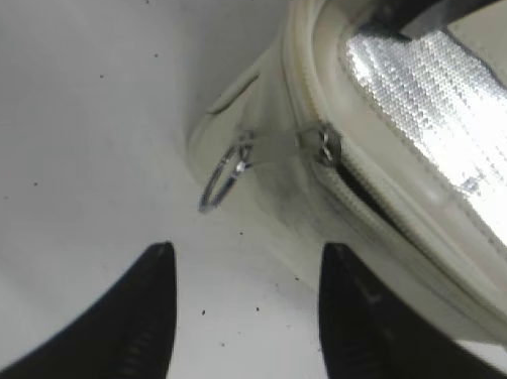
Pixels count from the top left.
For a straight-on approach to the zipper at (359,191), shift the end effector 3.0 centimeters right and 1.6 centimeters up.
The zipper at (359,191) sits 13.6 centimeters from the camera.
